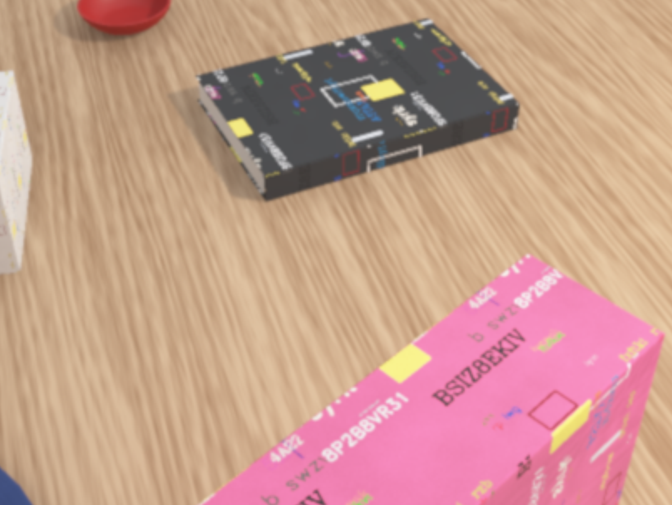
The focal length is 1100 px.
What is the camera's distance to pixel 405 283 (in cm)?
71.6

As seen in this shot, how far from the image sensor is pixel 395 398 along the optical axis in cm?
37.1

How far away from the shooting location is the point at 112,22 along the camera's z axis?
96.0 cm

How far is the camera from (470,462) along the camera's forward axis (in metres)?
0.351

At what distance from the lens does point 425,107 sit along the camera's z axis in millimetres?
825

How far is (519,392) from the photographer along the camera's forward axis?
1.224ft

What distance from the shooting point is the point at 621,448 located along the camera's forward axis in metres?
0.424
